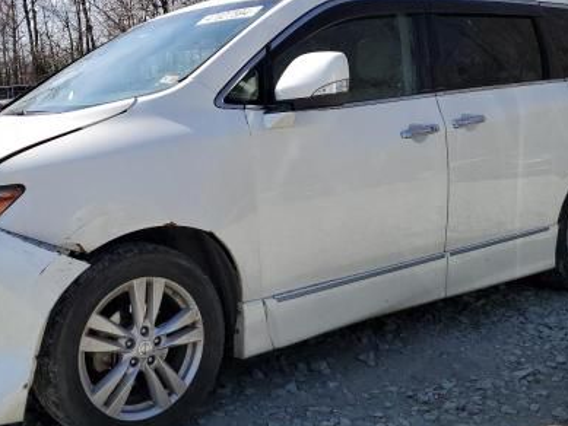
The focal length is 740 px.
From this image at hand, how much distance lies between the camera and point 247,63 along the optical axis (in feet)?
10.7

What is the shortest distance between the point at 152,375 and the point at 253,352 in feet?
1.62

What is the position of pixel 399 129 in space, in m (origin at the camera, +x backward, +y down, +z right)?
(-3.72, -0.41, 0.57)

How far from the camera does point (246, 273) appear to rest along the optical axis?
10.4 ft

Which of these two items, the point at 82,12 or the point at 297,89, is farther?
the point at 82,12

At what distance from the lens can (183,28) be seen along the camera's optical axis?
3.73m

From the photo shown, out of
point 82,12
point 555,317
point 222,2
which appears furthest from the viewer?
point 82,12

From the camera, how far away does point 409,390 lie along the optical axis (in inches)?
139

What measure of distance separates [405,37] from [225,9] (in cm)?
96

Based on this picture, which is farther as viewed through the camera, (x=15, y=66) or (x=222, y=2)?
(x=15, y=66)

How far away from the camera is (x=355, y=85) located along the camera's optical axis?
3.65 m

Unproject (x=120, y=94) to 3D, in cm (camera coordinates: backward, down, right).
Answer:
(-330, -54, -74)

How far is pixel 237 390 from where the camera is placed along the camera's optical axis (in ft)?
11.5

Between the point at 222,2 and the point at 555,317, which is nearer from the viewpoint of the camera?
the point at 222,2

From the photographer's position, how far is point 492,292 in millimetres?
5052

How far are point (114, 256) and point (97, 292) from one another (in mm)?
157

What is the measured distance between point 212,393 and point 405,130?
160 centimetres

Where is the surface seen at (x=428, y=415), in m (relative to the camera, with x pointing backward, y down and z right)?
(-3.28, 0.89, 0.63)

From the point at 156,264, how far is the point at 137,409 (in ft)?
1.98

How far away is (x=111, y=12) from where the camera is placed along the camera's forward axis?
33.6 m

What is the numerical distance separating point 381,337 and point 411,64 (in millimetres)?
1496

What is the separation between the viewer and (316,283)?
3421 mm

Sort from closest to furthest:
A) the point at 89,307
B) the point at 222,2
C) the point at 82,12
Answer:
the point at 89,307, the point at 222,2, the point at 82,12
